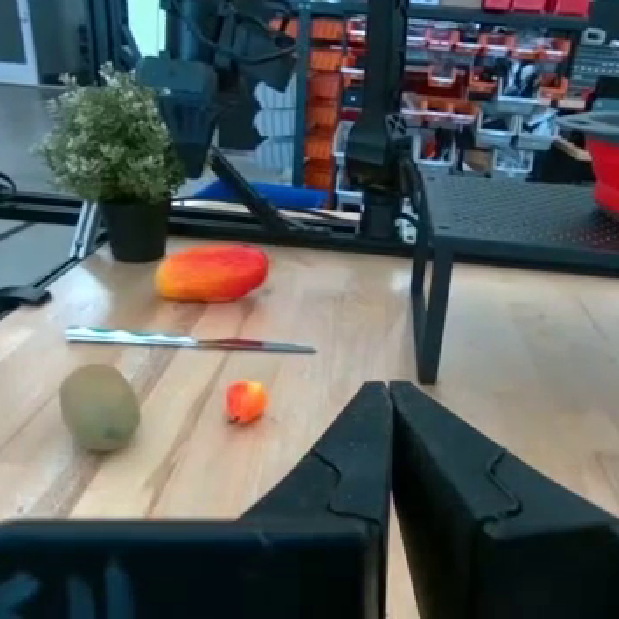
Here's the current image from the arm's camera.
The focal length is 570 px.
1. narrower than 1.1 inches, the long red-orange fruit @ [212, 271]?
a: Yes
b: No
b: No
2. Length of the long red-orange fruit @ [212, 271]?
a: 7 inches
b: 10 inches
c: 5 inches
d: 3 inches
c: 5 inches
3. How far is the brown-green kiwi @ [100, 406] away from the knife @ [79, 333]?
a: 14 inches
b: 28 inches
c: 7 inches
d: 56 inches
c: 7 inches
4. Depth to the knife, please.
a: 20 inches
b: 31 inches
a: 20 inches
